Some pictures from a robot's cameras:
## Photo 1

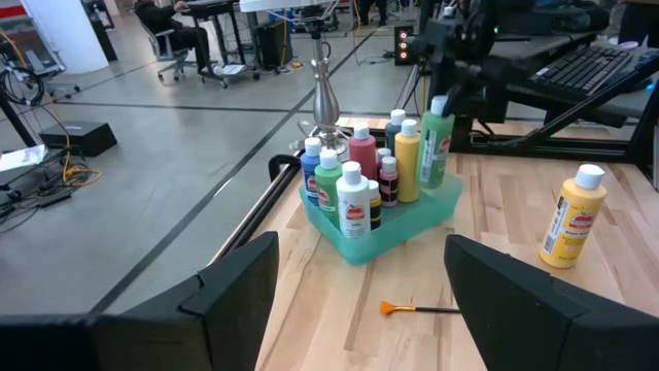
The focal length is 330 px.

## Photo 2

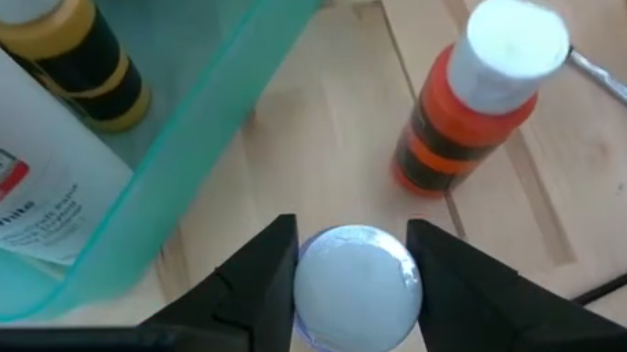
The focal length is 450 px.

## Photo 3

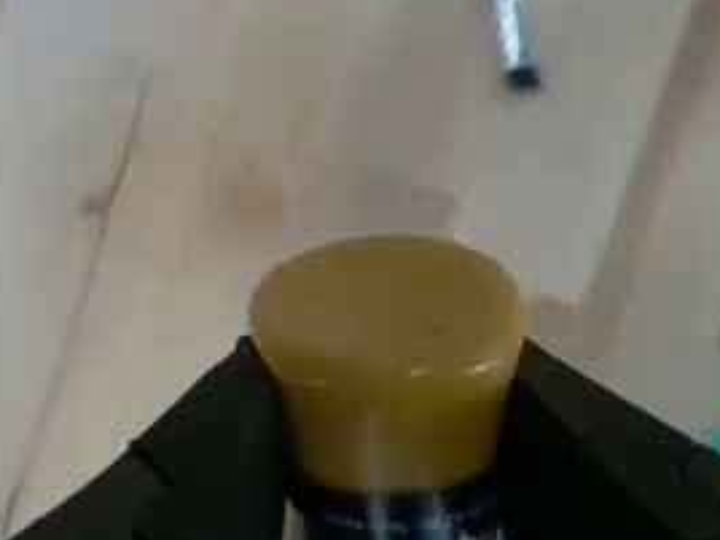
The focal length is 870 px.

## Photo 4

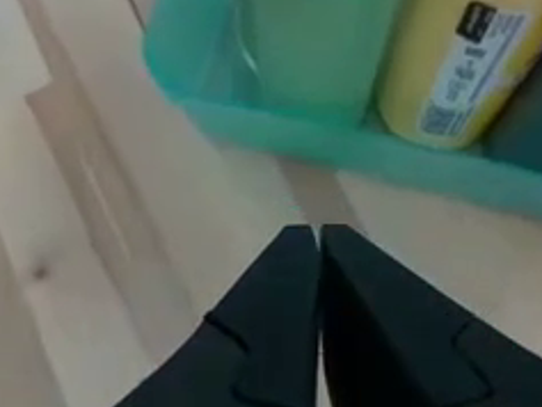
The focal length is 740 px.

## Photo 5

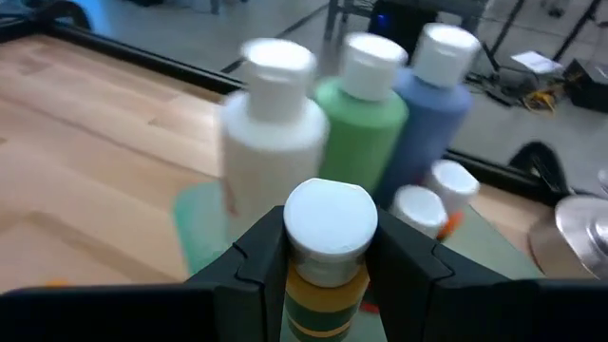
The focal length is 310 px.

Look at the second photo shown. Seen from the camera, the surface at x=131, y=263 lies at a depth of 0.6 feet.
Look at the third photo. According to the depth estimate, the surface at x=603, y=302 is 0.8 feet from the camera.
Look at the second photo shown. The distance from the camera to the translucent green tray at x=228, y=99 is 0.6 feet.
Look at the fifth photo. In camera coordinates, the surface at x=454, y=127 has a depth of 0.6 feet.
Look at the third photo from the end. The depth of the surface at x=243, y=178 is 0.8 feet.
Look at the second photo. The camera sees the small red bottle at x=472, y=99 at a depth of 0.4 feet.
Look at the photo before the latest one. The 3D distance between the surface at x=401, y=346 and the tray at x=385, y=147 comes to 0.6 feet.
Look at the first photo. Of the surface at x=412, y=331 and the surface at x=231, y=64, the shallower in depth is the surface at x=412, y=331.
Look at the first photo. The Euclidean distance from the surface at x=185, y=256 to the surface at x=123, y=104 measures 7.6 feet.
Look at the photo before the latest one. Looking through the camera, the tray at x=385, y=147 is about 0.8 feet away.
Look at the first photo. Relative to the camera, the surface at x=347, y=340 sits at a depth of 1.3 feet.
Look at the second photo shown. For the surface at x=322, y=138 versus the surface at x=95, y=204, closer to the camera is the surface at x=95, y=204.
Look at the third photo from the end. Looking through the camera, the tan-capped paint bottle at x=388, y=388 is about 0.3 feet away.
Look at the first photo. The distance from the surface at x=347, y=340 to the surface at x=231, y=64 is 12.2 feet.
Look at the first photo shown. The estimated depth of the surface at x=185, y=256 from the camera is 5.4 feet.
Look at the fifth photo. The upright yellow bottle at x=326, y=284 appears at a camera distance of 0.3 feet.
